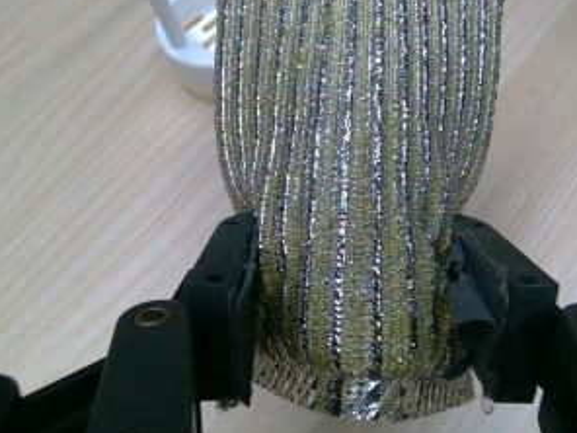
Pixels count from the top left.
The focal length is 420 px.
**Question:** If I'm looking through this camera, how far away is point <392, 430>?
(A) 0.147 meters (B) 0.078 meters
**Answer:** A

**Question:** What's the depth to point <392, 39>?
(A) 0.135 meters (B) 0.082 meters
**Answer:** B

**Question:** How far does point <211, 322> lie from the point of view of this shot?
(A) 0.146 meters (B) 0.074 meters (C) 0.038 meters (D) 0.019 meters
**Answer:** B

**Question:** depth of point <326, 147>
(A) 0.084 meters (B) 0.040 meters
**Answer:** A

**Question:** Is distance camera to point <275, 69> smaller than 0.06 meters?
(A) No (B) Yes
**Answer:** A

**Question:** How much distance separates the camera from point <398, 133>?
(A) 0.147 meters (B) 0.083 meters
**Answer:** B

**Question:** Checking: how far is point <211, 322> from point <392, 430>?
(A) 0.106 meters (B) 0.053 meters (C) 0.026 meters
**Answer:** A

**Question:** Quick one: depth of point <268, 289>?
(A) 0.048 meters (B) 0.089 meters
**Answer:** B

